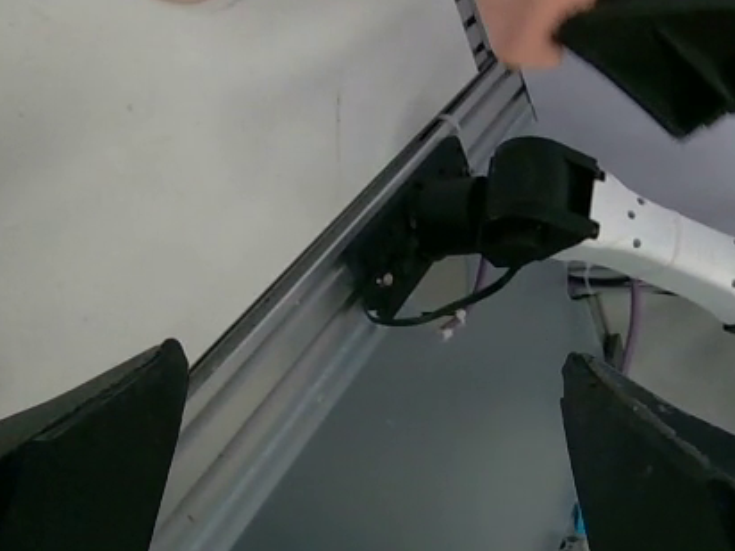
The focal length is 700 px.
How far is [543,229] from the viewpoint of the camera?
18.88 inches

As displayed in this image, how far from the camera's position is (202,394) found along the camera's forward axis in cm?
41.1

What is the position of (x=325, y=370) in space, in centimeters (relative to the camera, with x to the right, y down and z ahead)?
(-2.9, 6.7, 49.7)

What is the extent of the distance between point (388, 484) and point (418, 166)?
261 millimetres

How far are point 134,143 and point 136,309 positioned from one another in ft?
0.295

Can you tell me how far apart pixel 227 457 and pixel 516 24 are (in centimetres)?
30.0

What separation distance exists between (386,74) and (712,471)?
0.534 metres

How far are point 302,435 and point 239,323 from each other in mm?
93

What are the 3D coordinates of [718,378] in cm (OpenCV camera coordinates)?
(46.3, 13.7, 89.5)

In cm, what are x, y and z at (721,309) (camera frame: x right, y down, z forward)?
(27.8, 2.7, 53.3)

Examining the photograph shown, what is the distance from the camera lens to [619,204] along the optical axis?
491 millimetres

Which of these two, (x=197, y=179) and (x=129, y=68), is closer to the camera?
(x=129, y=68)

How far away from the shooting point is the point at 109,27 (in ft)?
1.232

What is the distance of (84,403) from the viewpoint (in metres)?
0.110

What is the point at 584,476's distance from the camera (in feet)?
0.420

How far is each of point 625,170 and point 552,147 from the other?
1.155 feet

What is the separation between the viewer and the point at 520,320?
2.477 ft

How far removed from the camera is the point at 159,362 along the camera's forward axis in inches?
5.40

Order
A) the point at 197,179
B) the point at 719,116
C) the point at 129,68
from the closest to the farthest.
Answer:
1. the point at 719,116
2. the point at 129,68
3. the point at 197,179

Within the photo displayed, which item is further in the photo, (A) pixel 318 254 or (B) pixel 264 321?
(A) pixel 318 254

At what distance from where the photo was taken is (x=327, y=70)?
518mm

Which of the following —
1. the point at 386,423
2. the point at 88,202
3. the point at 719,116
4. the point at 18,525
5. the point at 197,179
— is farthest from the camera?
the point at 386,423

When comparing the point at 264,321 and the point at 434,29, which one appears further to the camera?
the point at 434,29
